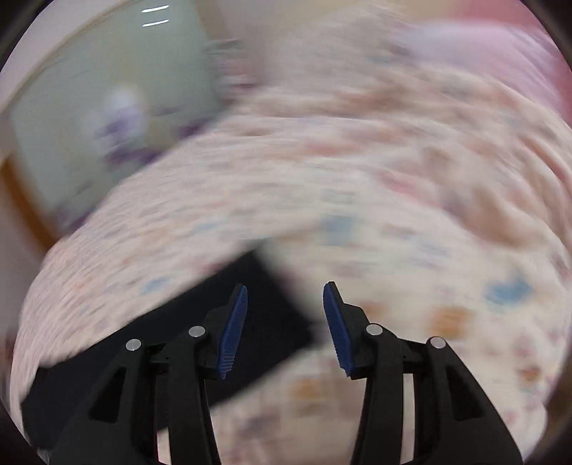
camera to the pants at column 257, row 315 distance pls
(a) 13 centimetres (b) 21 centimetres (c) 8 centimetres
b
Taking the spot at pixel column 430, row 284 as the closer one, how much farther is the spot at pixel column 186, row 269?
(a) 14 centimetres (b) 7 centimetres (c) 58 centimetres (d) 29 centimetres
a
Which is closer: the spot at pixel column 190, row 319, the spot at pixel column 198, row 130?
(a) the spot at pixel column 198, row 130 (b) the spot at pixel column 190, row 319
b
